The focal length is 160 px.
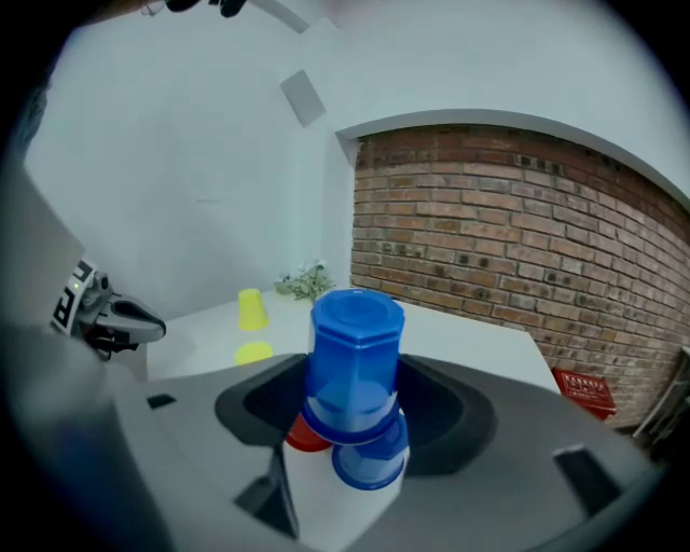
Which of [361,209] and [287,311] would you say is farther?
[361,209]

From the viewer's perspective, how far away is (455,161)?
0.488 m

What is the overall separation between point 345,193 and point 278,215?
0.321 metres

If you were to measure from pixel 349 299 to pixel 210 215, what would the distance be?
0.585 metres

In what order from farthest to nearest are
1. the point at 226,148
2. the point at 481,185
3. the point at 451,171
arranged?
1. the point at 451,171
2. the point at 481,185
3. the point at 226,148

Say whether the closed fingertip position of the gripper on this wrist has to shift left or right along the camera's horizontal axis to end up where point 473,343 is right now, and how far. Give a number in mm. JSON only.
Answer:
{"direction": "right", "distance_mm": 282}

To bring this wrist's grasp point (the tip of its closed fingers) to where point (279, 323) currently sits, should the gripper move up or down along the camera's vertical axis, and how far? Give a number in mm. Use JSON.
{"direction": "down", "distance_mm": 58}

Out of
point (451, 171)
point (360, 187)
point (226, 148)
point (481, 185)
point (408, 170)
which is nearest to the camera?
point (226, 148)

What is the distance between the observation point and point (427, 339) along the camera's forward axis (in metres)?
0.324

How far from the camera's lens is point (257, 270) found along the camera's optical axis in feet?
1.910

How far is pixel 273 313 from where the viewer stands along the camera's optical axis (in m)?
0.395

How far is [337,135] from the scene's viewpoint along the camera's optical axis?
0.590 m

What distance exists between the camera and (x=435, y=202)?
0.569 metres

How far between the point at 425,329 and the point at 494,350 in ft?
0.543

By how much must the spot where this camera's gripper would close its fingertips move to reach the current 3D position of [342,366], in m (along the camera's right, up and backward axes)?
(0.003, 0.014, 0.042)

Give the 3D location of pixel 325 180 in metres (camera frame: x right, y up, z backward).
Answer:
(-0.106, 0.389, -0.603)

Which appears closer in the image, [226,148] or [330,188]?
[226,148]

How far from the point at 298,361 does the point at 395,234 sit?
0.680 metres

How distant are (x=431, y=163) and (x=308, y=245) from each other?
618mm

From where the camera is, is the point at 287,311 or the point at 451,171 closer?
the point at 287,311

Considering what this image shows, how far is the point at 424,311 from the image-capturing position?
453mm

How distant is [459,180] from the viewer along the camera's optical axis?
500mm

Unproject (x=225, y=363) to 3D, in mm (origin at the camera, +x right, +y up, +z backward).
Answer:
(-211, -148, -215)

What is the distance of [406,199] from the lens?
2.052 feet

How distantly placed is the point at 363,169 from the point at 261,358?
0.823 m

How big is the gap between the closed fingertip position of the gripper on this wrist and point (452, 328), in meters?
0.374

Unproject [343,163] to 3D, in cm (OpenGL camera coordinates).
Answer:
(-3.5, 52.1, -66.3)
